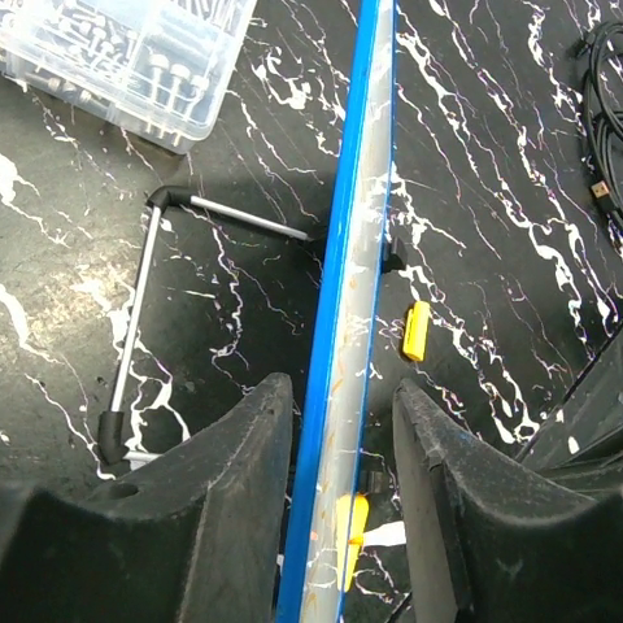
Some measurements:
Would a small rightward shift of the gripper, as seen by the wrist camera, take it away from or toward the yellow cap located at <414, 329>? Answer: toward
To set a cup down as far from the yellow cap located at <414, 329> as possible, which side of the image should it go on, right or left? Answer: left
